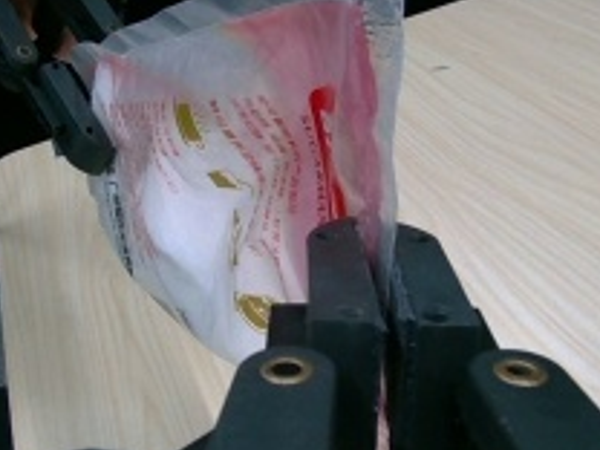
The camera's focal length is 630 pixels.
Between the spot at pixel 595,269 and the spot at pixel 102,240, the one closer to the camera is the spot at pixel 595,269.
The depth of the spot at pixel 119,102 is 21.9 cm.
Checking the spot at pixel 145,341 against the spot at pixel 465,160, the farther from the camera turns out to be the spot at pixel 465,160.
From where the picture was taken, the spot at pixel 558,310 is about 32.4 cm away.
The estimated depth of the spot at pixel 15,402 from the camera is 33.4 cm.
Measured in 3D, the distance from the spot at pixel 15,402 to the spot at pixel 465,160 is 31.6 cm.
